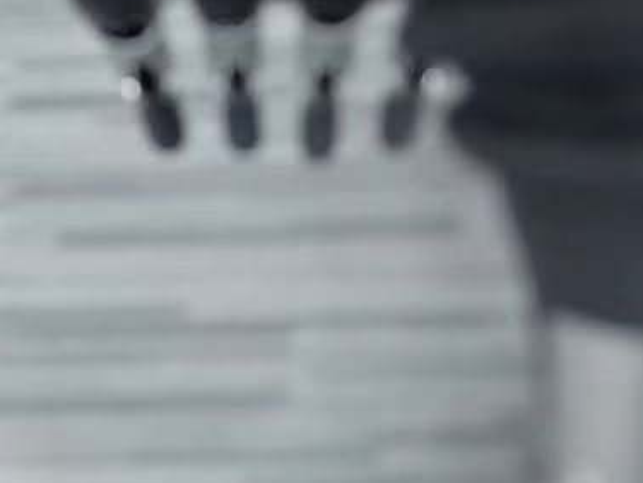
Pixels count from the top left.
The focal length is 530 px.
| which nearer the point at 358,146 vs the point at 503,72 | The point at 503,72 |
| deeper of the point at 510,11 and the point at 43,276 | The point at 43,276 |
| true distance the point at 358,146 to the point at 503,72 | 550 mm |
| depth order the point at 491,353 vs the point at 252,24 - farther | The point at 491,353 |
| d(the point at 389,314, the point at 252,24) | 478 mm |
| measured depth of the point at 389,314 | 568 mm |
| the point at 43,276–the point at 491,353 distance | 488 mm |
